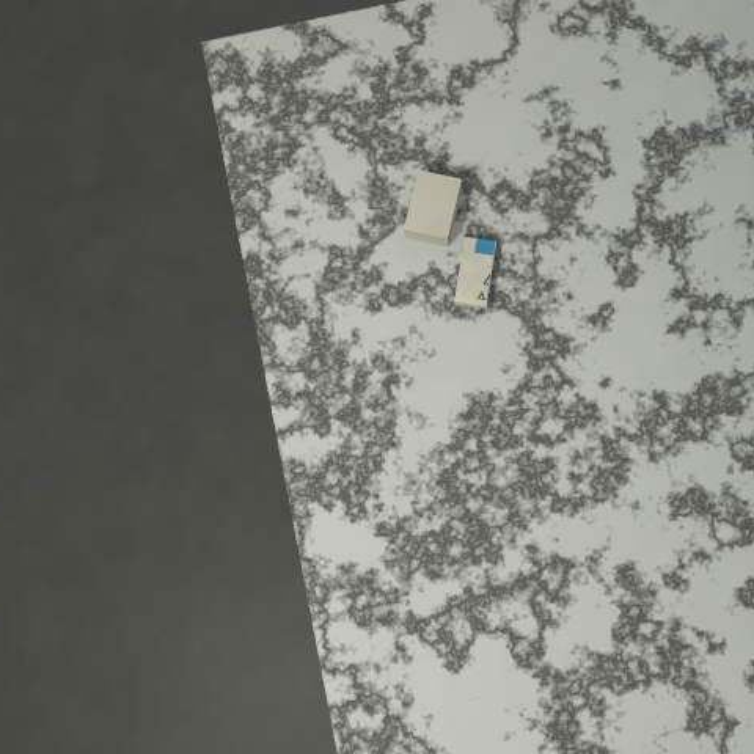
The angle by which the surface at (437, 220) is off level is 0 degrees.
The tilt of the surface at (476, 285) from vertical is 90 degrees.
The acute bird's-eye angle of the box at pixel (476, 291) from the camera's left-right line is 81 degrees.
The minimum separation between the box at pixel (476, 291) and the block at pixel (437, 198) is 11 mm.
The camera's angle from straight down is 11 degrees.
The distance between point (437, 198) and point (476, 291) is 76 mm.
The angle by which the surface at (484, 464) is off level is 0 degrees.
